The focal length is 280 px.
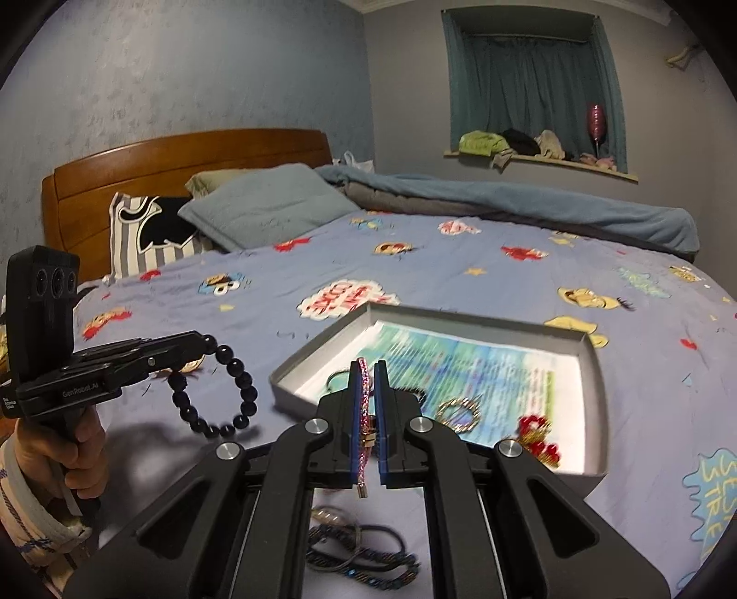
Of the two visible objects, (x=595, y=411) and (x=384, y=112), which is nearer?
(x=595, y=411)

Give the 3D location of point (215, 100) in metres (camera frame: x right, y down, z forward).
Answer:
(-0.785, -1.064, 1.055)

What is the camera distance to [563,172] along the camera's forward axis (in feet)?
5.082

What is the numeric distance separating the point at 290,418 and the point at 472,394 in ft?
0.574

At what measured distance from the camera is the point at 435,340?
341mm

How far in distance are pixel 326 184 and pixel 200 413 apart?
1.209m

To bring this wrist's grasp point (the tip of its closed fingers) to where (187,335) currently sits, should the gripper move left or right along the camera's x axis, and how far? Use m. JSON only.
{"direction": "left", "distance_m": 0.117}

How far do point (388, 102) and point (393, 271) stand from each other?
7.324 feet

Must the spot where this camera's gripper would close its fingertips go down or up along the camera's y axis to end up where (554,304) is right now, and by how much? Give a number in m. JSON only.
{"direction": "up", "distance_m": 0.034}

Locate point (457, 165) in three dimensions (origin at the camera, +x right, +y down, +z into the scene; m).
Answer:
(0.742, -1.100, 2.005)

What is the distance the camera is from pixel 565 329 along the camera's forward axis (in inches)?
10.18

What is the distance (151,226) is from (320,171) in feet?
3.039

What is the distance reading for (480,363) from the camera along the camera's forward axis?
11.29 inches

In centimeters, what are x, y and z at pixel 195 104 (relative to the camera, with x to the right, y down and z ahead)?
(-85.2, -99.8, 97.1)

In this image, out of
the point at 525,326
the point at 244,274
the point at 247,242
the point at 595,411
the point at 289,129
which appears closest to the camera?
the point at 595,411

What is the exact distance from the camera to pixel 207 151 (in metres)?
1.069

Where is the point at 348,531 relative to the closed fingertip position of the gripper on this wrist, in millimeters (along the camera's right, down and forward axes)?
(-12, 111, 10)

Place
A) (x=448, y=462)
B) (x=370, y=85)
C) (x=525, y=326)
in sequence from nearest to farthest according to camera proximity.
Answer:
(x=448, y=462) → (x=525, y=326) → (x=370, y=85)

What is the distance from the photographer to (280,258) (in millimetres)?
692

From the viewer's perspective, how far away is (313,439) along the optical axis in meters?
0.072

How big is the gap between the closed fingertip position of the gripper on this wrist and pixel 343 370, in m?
0.184

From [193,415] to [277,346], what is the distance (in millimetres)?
201

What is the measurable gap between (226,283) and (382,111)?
7.516 feet

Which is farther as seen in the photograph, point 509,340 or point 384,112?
point 384,112

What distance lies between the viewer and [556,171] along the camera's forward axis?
157.8 cm

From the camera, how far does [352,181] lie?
131.1 centimetres

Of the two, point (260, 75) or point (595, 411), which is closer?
point (595, 411)
